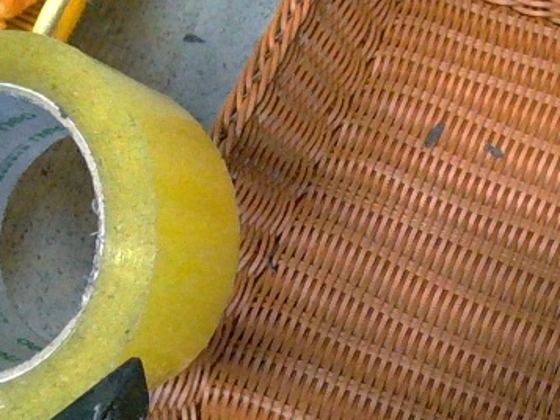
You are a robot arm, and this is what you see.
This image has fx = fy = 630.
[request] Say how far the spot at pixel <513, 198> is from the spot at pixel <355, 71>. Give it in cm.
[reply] 10.7 centimeters.
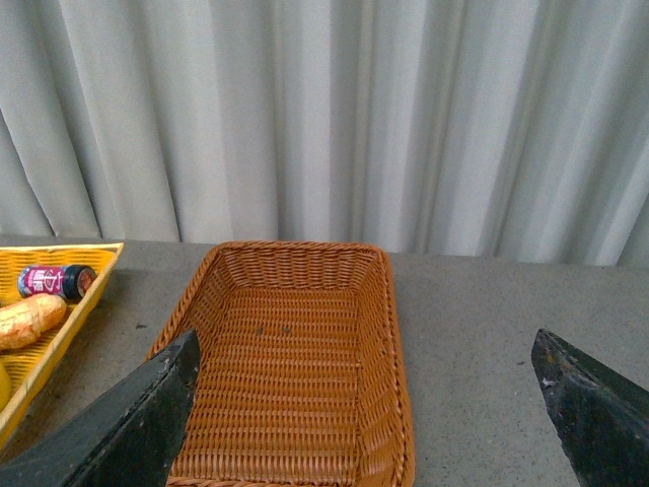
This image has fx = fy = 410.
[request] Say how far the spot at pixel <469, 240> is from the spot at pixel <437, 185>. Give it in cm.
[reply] 10.8 centimeters.
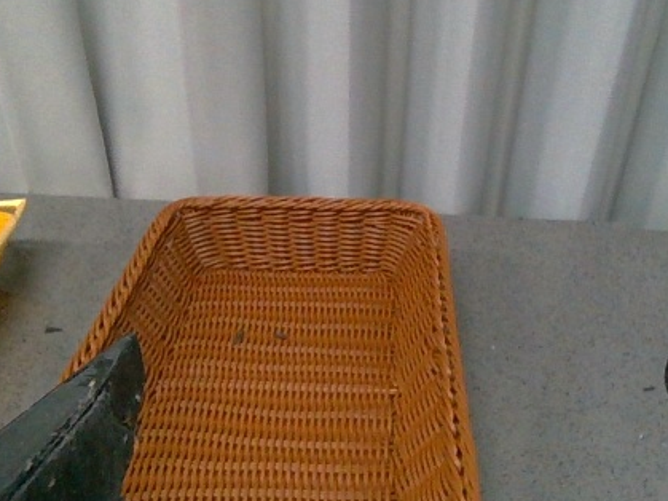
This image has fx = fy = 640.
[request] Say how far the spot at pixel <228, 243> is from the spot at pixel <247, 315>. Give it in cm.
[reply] 8.4 centimeters.
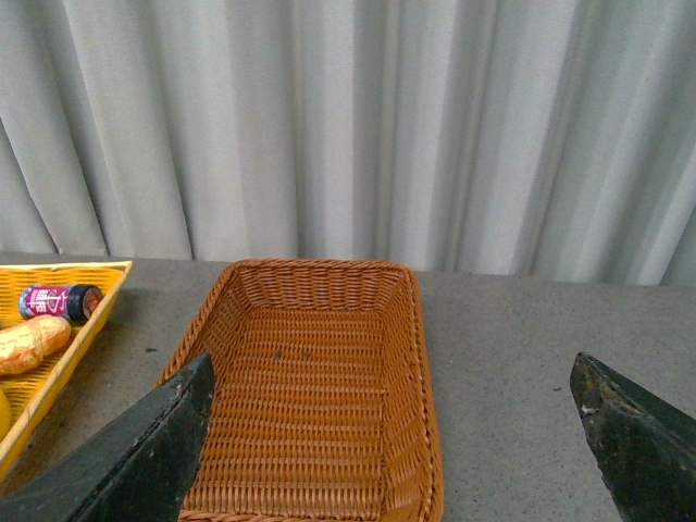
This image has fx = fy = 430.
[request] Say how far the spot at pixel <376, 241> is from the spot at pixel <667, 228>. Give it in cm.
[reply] 42.1 centimeters.
